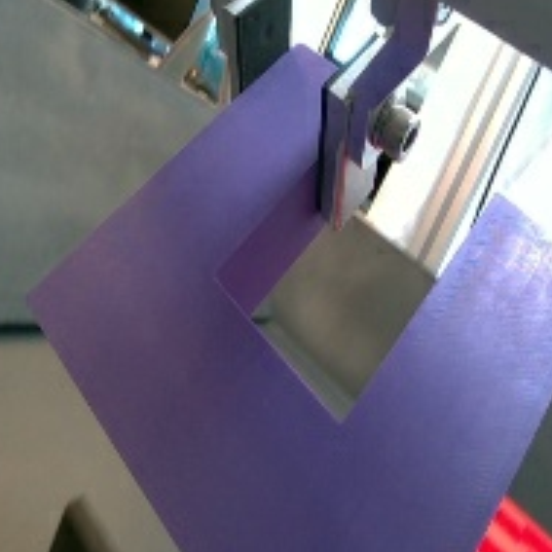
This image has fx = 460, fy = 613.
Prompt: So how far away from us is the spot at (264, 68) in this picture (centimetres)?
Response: That's 21 cm.

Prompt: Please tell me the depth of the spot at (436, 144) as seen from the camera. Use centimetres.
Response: Its depth is about 62 cm.

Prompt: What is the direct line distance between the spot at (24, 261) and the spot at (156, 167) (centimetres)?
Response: It's about 17 cm.

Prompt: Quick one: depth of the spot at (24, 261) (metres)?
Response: I'd estimate 0.31 m.

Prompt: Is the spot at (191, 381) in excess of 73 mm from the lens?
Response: yes

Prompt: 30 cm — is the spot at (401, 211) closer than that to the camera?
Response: no

